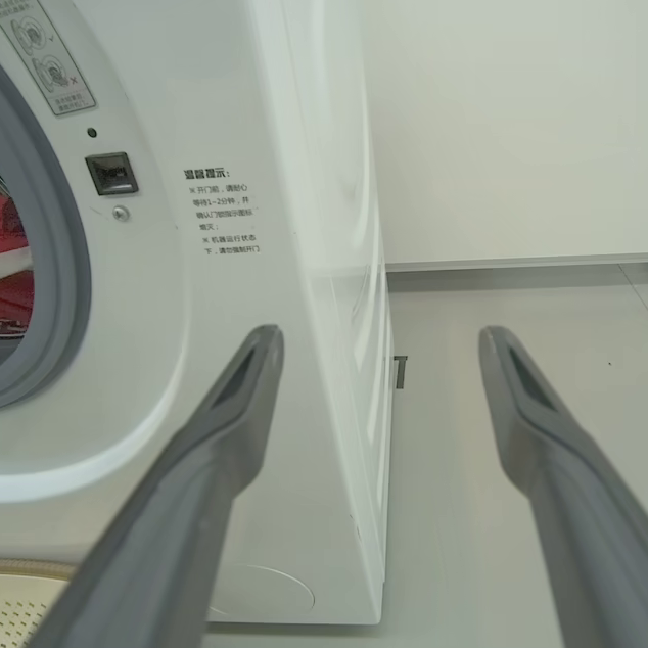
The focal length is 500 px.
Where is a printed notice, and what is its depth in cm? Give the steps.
Position in the image: (223, 201)
Endpoints: (215, 168), (234, 255)
Apparent size = sqrt((234 - 215)^2 + (255 - 168)^2) = 89 px
Physical size ≈ 4.2 cm
Distance from the camera = focal length * physical size / apparent size = 500 * 4.2 / 89 = 23.6 cm
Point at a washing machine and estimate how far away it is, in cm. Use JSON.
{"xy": [100, 74], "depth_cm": 21.8}
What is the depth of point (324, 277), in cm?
28.8
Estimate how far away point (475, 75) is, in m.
0.722
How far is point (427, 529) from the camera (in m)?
0.554
